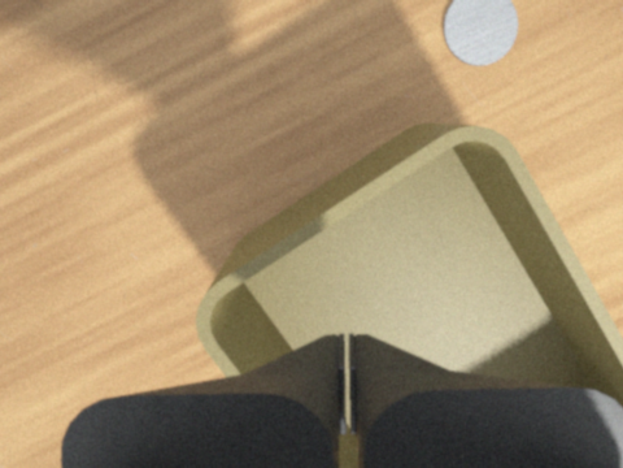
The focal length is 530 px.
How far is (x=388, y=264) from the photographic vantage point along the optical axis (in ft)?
0.626

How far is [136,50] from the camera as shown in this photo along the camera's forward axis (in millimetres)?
179

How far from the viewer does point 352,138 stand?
184mm

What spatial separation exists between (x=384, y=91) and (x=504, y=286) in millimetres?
83

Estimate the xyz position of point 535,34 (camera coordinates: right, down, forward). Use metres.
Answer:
(0.076, -0.068, 0.176)

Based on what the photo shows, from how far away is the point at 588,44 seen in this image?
177 millimetres

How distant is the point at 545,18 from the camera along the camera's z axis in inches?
6.89

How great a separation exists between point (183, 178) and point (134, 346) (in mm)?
66

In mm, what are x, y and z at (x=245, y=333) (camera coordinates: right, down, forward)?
(-20, 30, 165)

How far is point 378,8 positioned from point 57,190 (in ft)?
0.412

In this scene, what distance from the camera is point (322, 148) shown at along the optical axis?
0.608ft

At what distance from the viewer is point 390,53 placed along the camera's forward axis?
178 mm

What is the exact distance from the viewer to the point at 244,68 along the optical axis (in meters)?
0.180
